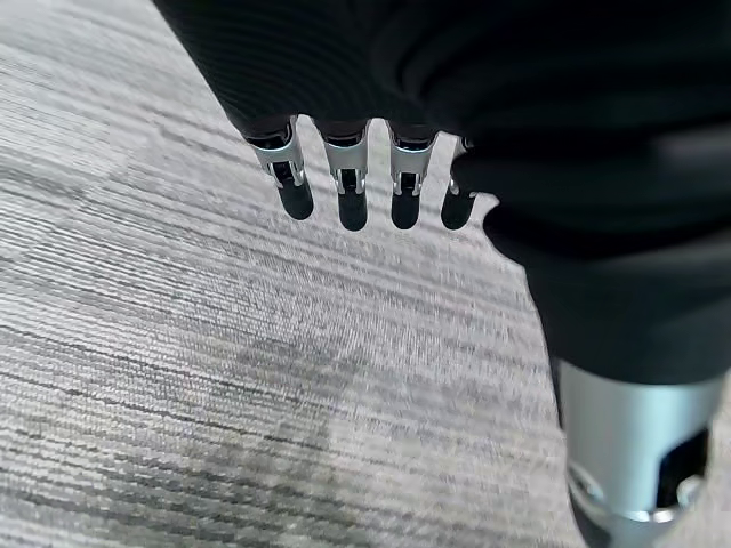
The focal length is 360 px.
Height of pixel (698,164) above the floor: 0.232 meters
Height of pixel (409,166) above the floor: 0.169 meters
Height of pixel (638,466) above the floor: 0.181 meters
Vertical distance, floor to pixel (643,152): 0.230 meters
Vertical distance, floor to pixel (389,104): 0.210 meters
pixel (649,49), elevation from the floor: 0.239 meters
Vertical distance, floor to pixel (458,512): 0.000 meters
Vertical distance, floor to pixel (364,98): 0.210 meters
